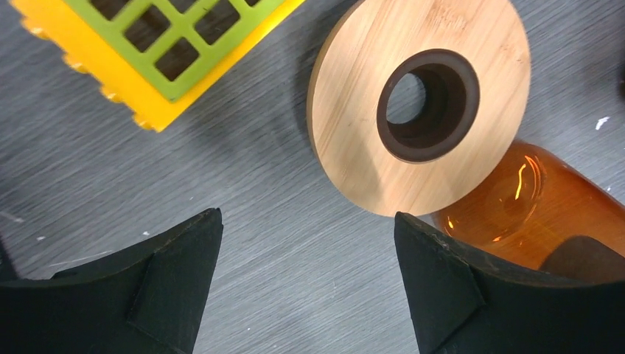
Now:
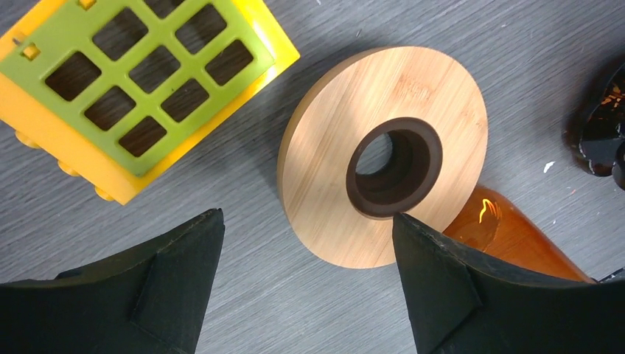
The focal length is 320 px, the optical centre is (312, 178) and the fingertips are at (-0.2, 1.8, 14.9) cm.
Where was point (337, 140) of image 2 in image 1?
[367, 71]
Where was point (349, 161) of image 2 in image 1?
[380, 96]
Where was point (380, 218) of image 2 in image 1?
[413, 162]
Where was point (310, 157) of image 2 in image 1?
[339, 89]
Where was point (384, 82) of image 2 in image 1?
[416, 8]
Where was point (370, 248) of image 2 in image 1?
[402, 194]
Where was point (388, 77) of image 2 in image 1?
[421, 3]
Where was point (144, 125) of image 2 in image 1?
[179, 47]
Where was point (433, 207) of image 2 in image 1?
[470, 154]
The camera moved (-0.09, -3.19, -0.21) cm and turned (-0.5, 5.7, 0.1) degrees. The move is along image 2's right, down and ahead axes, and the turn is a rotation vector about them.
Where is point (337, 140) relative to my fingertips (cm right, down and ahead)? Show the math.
Match in image 1: (367, 71)
Lens distortion: small
Corrected for the turn = (367, 71) rotated by (0.5, -5.7, -0.1) degrees = (335, 69)
Disparity in y = 69 - 140 = -71 px
Pixels from centre = 69 - 178 = -109 px
Depth = (focal length * move down - pixels from centre * move ahead) / disparity = (320 * (-3.19) - (-109) * (-0.21)) / (-71) = (-1020.8 - 22.89) / (-71) = -1043.69 / (-71) = 14.7 cm
Right of the camera = (x - centre x) * depth / focal length = (337 - 312) * 14.7 / 320 = 1.1 cm
Down from the camera = (y - centre y) * depth / focal length = (140 - 178) * 14.7 / 320 = -1.7 cm
From the fingertips = (right, down, depth) - fingertips = (1.1, -1.7, 14.7) - (-0.2, 1.8, 14.9) = (1.3, -3.5, -0.2) cm
Between the fingers? no
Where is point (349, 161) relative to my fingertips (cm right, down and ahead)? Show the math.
Match in image 1: (380, 96)
Lens distortion: small
Corrected for the turn = (380, 96) rotated by (0.5, -5.7, -0.1) degrees = (347, 94)
Disparity in y = 94 - 161 = -67 px
Pixels from centre = 94 - 178 = -84 px
Depth = (focal length * move down - pixels from centre * move ahead) / disparity = (320 * (-3.19) - (-84) * (-0.21)) / (-67) = (-1020.8 - 17.64) / (-67) = -1038.44 / (-67) = 15.5 cm
Right of the camera = (x - centre x) * depth / focal length = (349 - 312) * 15.5 / 320 = 1.8 cm
Down from the camera = (y - centre y) * depth / focal length = (161 - 178) * 15.5 / 320 = -0.8 cm
From the fingertips = (right, down, depth) - fingertips = (1.8, -0.8, 15.5) - (-0.2, 1.8, 14.9) = (2.0, -2.6, 0.6) cm
Between the fingers? no
